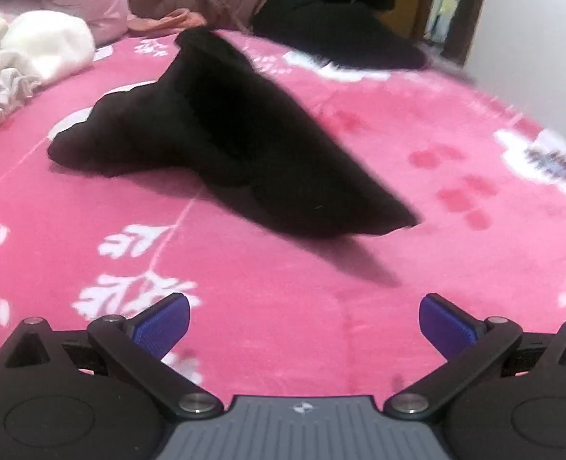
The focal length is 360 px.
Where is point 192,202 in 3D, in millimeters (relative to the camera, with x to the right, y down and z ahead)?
(-66, -20, 258)

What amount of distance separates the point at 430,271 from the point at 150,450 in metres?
0.22

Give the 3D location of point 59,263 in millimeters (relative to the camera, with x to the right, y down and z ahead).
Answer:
(-141, 21, 193)

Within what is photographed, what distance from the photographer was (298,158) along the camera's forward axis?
22.4 centimetres

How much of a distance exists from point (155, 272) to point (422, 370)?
0.15 meters

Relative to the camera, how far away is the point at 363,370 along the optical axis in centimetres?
15.8

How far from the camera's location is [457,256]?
0.797ft

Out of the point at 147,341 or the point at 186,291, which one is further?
the point at 186,291

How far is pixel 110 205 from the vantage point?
0.809ft

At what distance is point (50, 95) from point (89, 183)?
0.31 meters

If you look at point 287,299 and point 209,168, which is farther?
point 209,168

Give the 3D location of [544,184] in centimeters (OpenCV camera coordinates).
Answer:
(33.9, -5.8, 37.5)

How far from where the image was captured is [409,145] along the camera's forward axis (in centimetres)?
40.2

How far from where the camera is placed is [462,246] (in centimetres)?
25.5

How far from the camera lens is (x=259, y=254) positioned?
22.0 centimetres

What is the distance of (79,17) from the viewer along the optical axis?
0.52m

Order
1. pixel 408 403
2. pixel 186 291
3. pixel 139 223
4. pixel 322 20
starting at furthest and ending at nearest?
1. pixel 322 20
2. pixel 139 223
3. pixel 186 291
4. pixel 408 403

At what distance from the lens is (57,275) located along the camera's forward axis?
185 millimetres

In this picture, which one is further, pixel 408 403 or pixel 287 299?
pixel 287 299

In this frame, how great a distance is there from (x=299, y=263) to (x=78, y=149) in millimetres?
219

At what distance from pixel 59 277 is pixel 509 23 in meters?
1.91

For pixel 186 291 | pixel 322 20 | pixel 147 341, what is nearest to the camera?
pixel 147 341

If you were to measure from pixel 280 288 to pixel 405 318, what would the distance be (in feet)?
0.24
